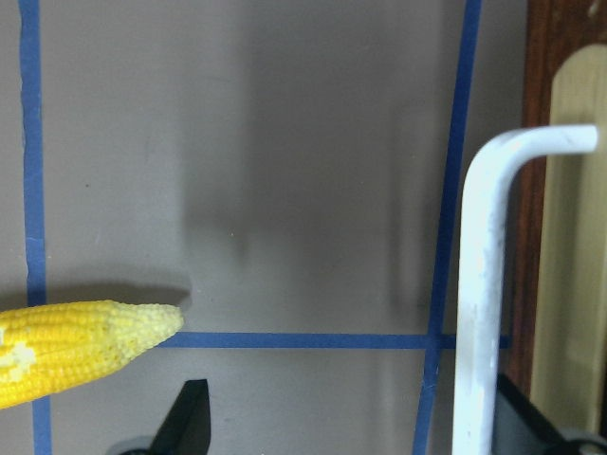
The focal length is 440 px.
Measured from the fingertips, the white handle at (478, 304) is 5.8 cm away.
